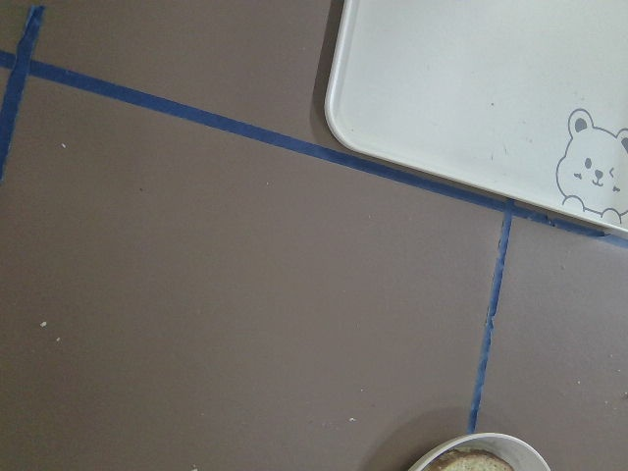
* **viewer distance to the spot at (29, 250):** 29 cm
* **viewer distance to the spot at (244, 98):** 33 cm
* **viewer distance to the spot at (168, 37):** 31 cm
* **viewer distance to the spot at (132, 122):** 31 cm
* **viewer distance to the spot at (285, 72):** 34 cm
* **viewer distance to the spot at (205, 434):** 33 cm
